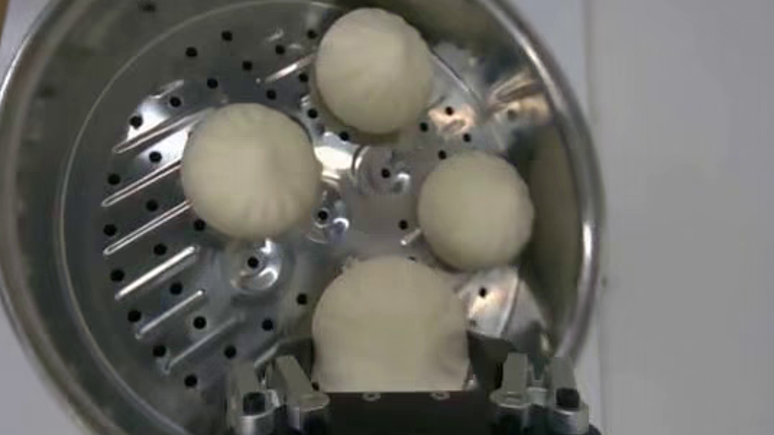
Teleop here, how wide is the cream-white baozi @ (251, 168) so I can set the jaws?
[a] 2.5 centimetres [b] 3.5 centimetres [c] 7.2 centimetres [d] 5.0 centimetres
c

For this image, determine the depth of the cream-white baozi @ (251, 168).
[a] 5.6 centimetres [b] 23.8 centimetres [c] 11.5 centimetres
b

